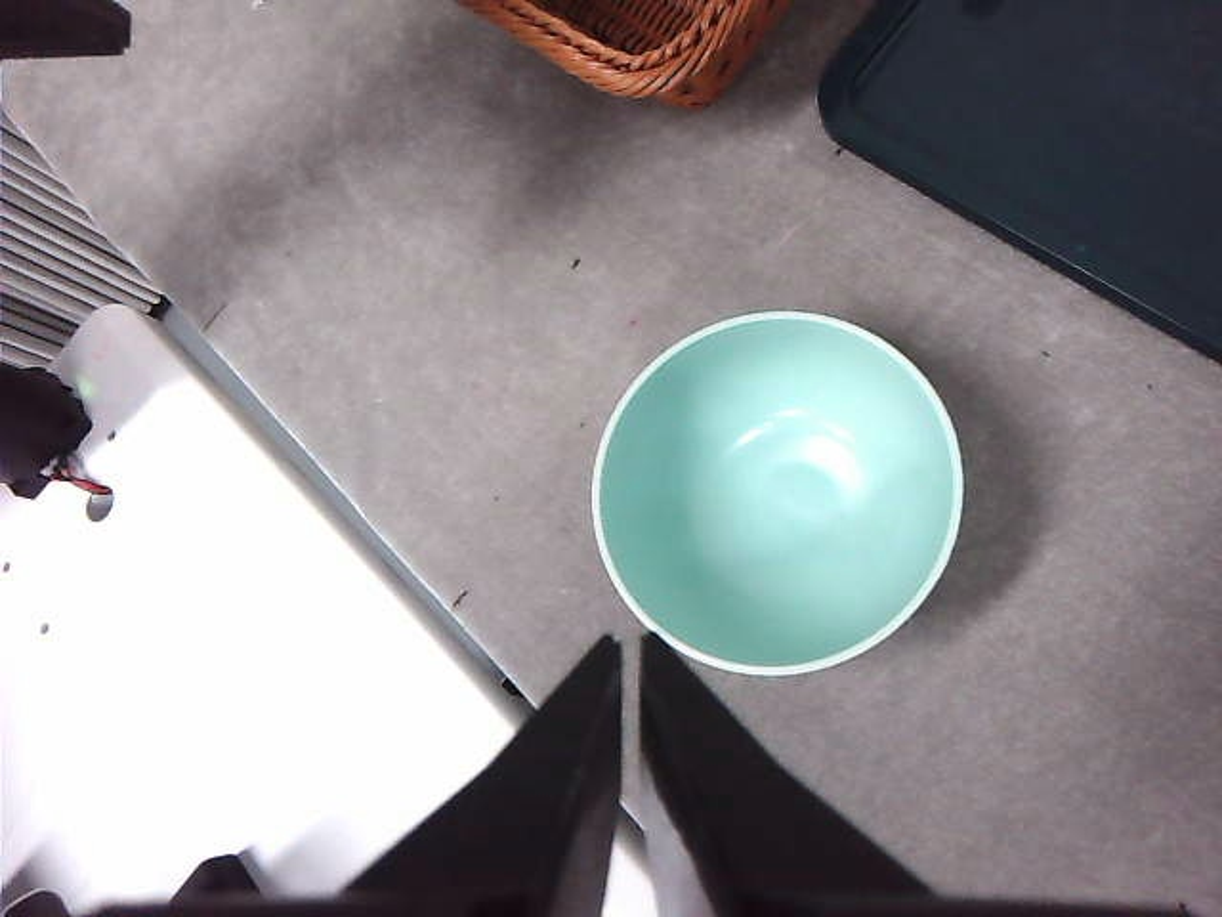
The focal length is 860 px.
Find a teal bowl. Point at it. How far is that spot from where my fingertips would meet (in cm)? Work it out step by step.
Where the fingertips would meet: at (633, 662), depth ≈ 12.3 cm
Teal bowl: at (778, 467), depth ≈ 33.4 cm
Forward = object depth - fingertip depth = 33.4 - 12.3 = 21.1 cm
Right of the fingertips ≈ 5.8 cm
Down from the fingertips ≈ -2.5 cm
Straight-line distance = √(forward² + right² + down²) = √(21.1² + 5.8² + (-2.5)²) = 22.0 cm
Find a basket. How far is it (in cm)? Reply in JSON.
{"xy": [676, 52], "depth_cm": 32.1}
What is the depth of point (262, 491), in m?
0.422
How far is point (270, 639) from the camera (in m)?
0.399
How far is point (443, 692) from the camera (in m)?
0.361
